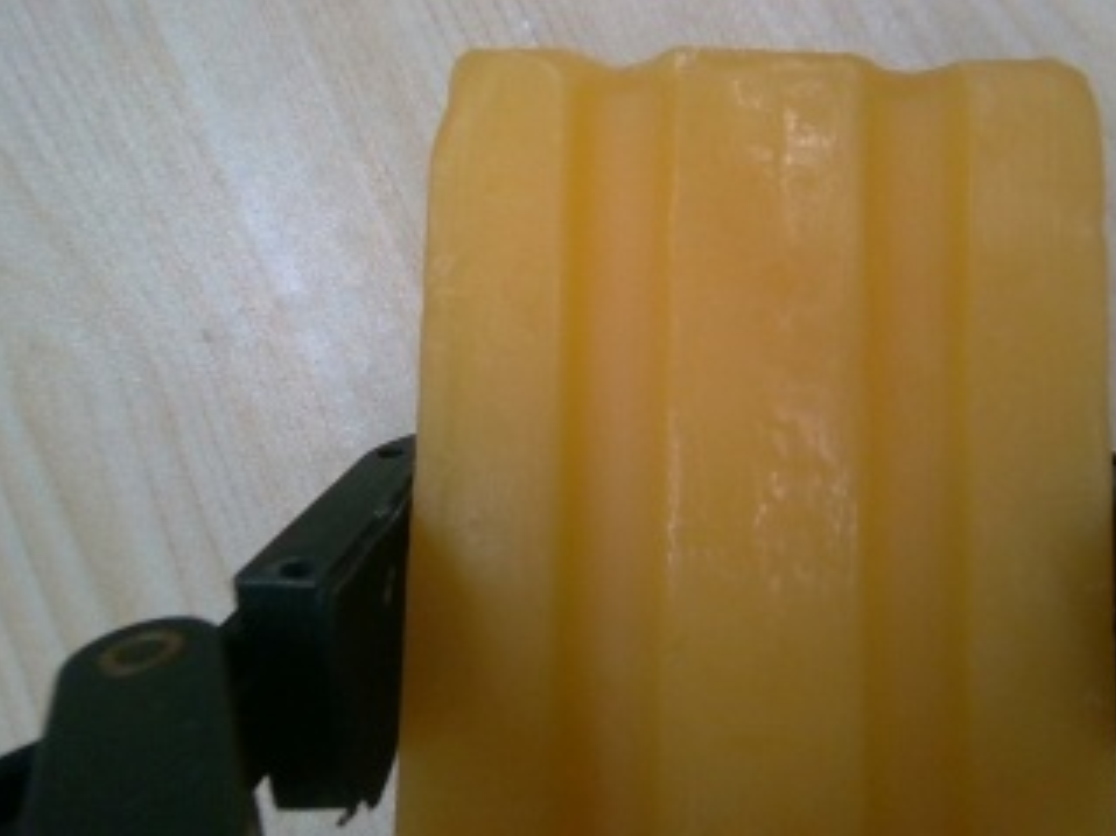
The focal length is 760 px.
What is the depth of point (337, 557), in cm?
6.6
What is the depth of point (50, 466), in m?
0.11
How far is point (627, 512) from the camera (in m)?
0.07
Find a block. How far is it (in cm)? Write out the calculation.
Location: (764, 452)
Edge pixels: (421, 442), (1110, 442)
Span in pixels = 1110 - 421 = 689 px
Real span ≈ 6.9 cm
Depth = focal length · real span / span in pixels = 760 · 6.9 / 689 = 7.6 cm
